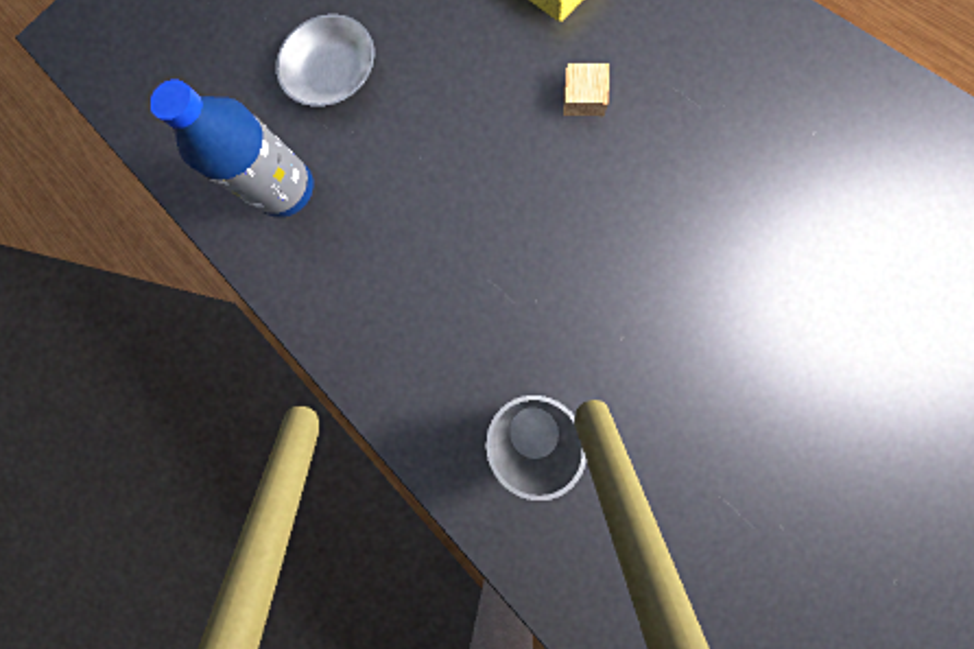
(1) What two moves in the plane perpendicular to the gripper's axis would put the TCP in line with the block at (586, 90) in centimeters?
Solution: right: 13.2 centimetres, up: 1.3 centimetres
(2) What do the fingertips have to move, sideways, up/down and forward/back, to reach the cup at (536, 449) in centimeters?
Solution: right: 7.8 centimetres, down: 24.8 centimetres, forward: 23.2 centimetres
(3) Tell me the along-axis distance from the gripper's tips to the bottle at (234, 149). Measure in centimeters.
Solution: 30.4 centimetres
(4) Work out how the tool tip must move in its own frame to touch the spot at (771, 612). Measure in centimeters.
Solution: right: 24.2 centimetres, down: 32.2 centimetres, forward: 14.6 centimetres
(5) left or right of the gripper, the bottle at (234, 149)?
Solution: left
